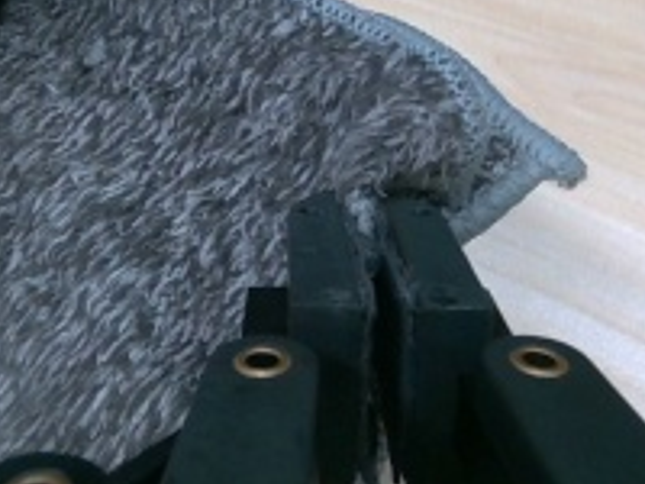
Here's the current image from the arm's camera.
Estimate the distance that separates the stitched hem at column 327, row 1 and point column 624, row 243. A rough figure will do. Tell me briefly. Close to 12 centimetres.
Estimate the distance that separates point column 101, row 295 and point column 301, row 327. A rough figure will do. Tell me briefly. Close to 4 centimetres.
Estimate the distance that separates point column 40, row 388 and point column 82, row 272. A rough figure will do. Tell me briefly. Close to 2 centimetres.
